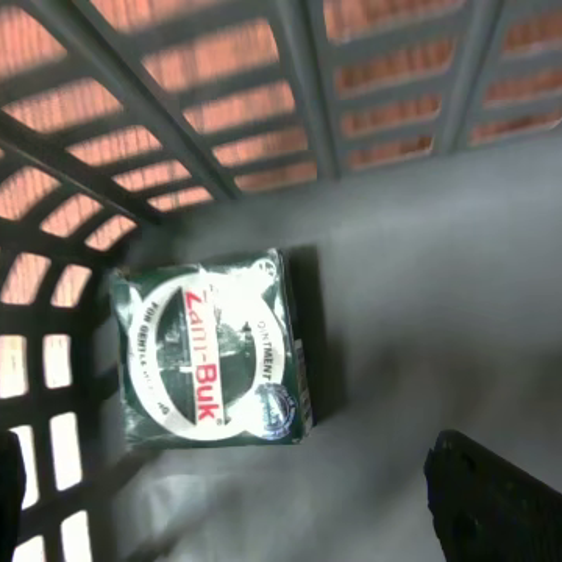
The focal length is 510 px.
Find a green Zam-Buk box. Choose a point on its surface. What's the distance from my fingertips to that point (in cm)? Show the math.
Where the fingertips would meet: pixel (215, 461), depth ≈ 9.5 cm
Green Zam-Buk box: pixel (211, 350), depth ≈ 17.0 cm
Forward = object depth - fingertip depth = 17.0 - 9.5 = 7.5 cm
Right of the fingertips ≈ -0.2 cm
Down from the fingertips ≈ -1.1 cm
Distance = sqrt(forward^2 + right^2 + down^2) = sqrt(7.5^2 + (-0.2)^2 + (-1.1)^2) = 7.6 cm
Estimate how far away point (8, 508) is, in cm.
9.0
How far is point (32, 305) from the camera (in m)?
0.170
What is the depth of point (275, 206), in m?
0.186
